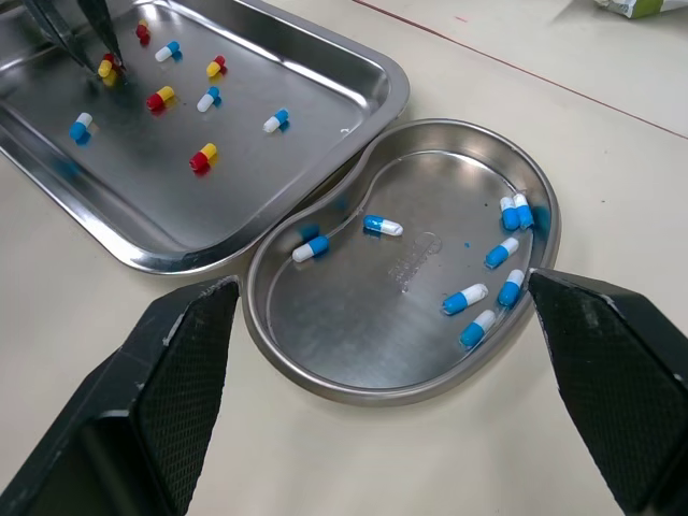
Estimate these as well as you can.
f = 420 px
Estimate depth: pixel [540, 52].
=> About 319 mm.
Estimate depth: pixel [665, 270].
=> About 209 mm.
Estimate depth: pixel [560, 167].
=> About 251 mm.
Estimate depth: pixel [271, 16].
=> About 315 mm.
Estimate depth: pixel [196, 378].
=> About 74 mm.
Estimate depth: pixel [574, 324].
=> About 82 mm.
